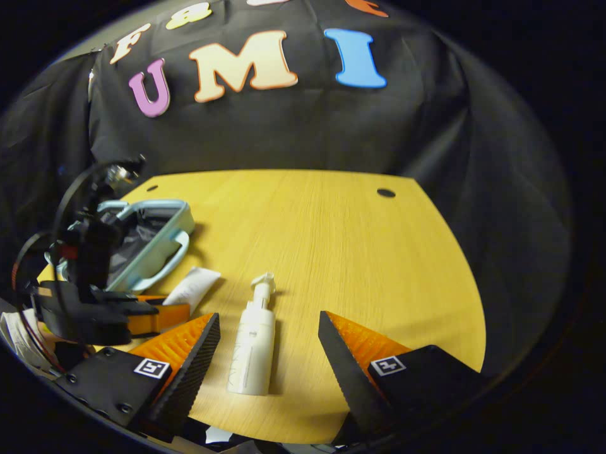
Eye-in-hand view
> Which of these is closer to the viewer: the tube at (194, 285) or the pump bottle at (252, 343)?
pump bottle
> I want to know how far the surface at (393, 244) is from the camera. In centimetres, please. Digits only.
37.4
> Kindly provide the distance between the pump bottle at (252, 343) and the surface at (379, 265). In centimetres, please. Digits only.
24.9
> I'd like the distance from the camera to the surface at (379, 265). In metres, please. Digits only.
0.332
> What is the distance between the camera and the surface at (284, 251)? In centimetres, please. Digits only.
36.6
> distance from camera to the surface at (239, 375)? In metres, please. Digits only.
0.145
